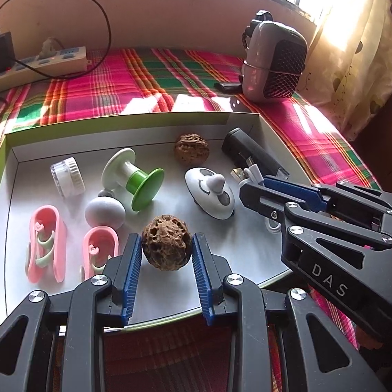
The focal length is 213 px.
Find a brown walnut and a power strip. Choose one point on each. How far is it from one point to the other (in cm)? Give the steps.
Brown walnut: at (166, 246), depth ≈ 10.7 cm
Power strip: at (28, 70), depth ≈ 24.5 cm
Gap across the image ≈ 30.1 cm
Depth gap = 24.5 − 10.7 = 13.8 cm
Distance = √(gap across the image² + depth gap²) = √(30.1² + 13.8²) = 33.1 cm
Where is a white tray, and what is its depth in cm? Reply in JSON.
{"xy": [4, 227], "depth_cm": 11.9}
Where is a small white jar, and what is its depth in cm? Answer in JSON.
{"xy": [67, 177], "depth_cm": 13.0}
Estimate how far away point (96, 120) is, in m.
0.156
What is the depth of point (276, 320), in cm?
6.2
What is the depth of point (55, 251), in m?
0.106
